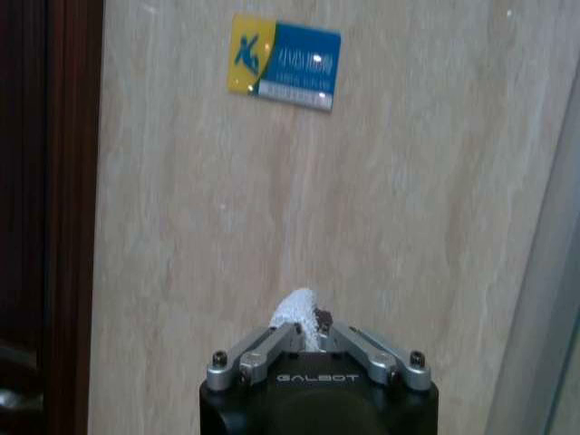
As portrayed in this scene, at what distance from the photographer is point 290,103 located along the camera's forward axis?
0.32 meters

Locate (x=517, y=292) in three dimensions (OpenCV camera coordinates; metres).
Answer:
(0.234, 0.053, 0.303)

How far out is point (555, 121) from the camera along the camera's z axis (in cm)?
28.4

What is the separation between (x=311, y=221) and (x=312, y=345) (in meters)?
0.16

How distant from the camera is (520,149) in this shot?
11.42 inches

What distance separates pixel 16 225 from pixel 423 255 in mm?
567

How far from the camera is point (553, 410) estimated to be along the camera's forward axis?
0.899 ft

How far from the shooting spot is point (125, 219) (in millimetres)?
366

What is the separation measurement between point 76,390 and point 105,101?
0.28 meters

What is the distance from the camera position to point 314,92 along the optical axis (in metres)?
0.31

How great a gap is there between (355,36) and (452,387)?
30.2cm

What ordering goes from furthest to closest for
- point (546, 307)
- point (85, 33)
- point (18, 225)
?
point (18, 225) → point (85, 33) → point (546, 307)

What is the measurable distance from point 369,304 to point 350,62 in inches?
7.71

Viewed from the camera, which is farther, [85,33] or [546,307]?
[85,33]

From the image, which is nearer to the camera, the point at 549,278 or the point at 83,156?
the point at 549,278

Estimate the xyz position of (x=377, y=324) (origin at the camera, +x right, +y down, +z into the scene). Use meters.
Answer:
(0.095, 0.085, 0.329)

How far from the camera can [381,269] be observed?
1.056ft

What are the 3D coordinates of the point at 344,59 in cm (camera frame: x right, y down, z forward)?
(5.4, -12.8, 30.6)

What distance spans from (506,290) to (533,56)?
0.17m

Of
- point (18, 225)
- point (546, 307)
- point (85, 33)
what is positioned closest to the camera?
point (546, 307)

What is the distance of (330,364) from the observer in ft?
0.47

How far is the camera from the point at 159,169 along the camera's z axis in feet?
1.15

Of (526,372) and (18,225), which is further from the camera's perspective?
(18,225)
